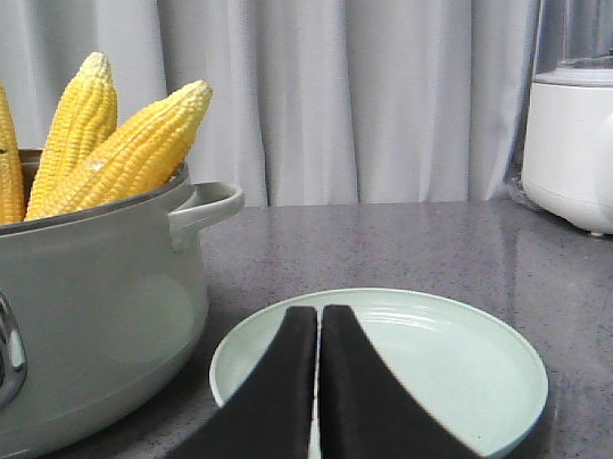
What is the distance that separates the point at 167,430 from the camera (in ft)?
1.097

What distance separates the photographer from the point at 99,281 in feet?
0.954

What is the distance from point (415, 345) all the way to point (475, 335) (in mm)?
41

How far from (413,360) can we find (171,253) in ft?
0.569

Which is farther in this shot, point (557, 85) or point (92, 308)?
point (557, 85)

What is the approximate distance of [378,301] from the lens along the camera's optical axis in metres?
0.434

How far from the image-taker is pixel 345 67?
72.9 centimetres

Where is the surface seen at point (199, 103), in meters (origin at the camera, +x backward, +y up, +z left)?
(-0.358, 0.080, 0.068)

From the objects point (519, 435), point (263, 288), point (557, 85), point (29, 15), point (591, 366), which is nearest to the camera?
point (519, 435)

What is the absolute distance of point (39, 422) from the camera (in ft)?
0.922

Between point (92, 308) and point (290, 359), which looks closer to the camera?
point (290, 359)

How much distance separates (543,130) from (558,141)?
3.4cm

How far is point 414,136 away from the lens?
2.549 feet

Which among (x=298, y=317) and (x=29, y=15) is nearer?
(x=298, y=317)

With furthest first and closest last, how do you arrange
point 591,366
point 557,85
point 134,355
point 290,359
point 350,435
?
point 557,85
point 591,366
point 134,355
point 290,359
point 350,435

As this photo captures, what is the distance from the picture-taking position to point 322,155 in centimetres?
78.2

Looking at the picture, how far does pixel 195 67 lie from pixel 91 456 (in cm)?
55.5

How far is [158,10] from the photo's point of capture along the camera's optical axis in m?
0.720

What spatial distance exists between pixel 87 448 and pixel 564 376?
0.971ft

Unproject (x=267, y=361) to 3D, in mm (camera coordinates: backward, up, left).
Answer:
(-93, -22, 6)

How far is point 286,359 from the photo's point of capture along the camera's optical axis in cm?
9.3

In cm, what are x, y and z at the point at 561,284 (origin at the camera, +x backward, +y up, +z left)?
(-51.1, -5.0, -23.2)

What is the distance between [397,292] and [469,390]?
0.369 feet
